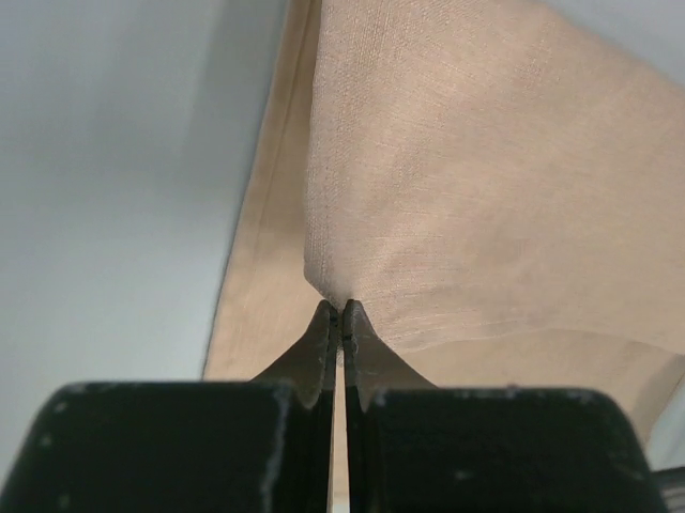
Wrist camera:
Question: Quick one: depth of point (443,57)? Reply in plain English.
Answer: It's roughly 18.6 cm from the lens.

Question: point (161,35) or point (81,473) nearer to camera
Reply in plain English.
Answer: Point (81,473) is the nearer one.

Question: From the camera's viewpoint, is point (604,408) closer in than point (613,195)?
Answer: yes

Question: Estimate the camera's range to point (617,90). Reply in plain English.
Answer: Point (617,90) sits about 23.4 cm away.

